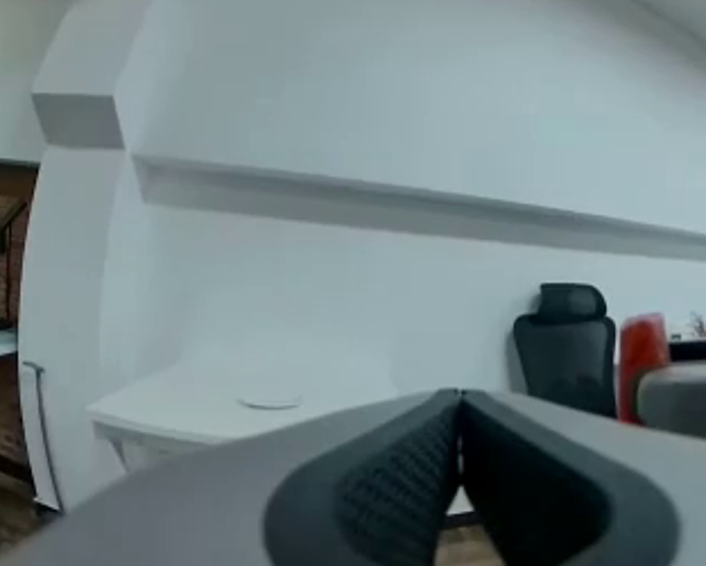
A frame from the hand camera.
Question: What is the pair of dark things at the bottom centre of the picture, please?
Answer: The gripper's fingers

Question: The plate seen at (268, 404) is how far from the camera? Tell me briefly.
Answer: That's 101.0cm.

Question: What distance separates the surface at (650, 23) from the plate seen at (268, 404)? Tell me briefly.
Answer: roughly 284.8cm

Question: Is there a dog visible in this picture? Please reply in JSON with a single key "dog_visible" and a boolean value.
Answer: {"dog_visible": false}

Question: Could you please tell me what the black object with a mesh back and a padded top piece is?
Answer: It is an office chair with a headrest.

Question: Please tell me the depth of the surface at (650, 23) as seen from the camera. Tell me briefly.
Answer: The depth is 120.6cm.

